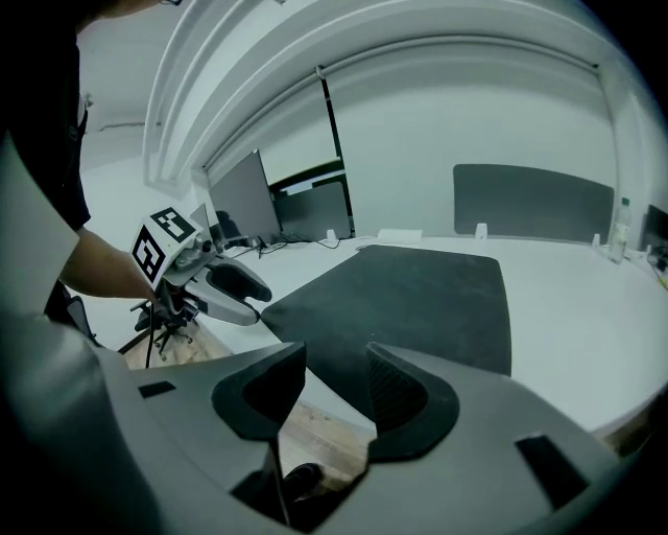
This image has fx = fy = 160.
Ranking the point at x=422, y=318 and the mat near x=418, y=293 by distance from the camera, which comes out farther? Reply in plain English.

Comparing the mat near x=418, y=293 and the point at x=422, y=318, the more distant object is the mat near x=418, y=293.

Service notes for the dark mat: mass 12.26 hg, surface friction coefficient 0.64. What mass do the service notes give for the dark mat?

The notes give its mass as 12.26 hg.

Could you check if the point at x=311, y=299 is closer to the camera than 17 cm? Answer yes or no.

No.

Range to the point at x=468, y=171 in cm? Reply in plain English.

In this image, the depth of the point at x=468, y=171 is roughly 36.7 cm.

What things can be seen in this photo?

A white table, a dark mat, grey panels, a monitor, a clear bottle, cables, an office chair, a person's arm and grippers are in view.

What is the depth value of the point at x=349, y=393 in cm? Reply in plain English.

Along the camera's viewing axis, the point at x=349, y=393 is 14.3 cm out.

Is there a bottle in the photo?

Yes, there is.

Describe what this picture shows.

A wide-angle view from a gripper shows a white table with a dark mat on it, while a person at the left holds another gripper bearing black-and-white square markers.

